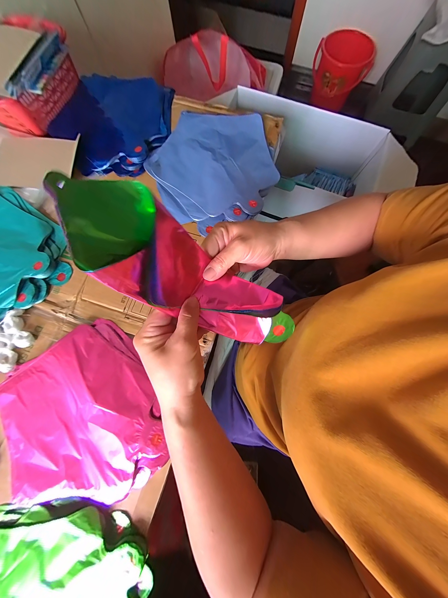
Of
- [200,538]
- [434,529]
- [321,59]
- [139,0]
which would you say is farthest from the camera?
[321,59]

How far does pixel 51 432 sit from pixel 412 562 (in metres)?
0.402

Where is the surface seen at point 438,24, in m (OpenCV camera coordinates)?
(1.126, -1.441, 0.992)

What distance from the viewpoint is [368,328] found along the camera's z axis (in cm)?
17.6

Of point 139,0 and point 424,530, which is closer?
point 424,530

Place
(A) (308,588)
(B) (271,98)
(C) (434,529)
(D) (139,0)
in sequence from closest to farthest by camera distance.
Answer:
(C) (434,529) → (A) (308,588) → (B) (271,98) → (D) (139,0)

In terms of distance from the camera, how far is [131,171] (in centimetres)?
37.4

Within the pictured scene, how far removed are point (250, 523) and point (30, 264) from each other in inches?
18.43

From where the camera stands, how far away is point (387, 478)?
125mm

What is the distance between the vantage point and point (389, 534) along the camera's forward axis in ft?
0.379

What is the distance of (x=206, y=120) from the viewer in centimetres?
39.5

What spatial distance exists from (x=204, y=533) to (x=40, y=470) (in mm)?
261

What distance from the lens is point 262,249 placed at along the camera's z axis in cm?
22.0

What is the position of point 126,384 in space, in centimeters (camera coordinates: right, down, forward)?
(-14.8, 13.0, 28.6)

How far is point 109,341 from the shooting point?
0.304 metres

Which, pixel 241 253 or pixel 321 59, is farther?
pixel 321 59

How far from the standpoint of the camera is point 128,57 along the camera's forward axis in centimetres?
85.2

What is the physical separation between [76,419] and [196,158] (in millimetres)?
490

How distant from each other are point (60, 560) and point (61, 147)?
66.1 centimetres

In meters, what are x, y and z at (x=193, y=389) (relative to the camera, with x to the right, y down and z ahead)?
(-0.031, 0.089, 0.187)

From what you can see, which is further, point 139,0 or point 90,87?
point 139,0

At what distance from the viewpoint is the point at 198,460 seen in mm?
181

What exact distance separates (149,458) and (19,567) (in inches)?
9.17
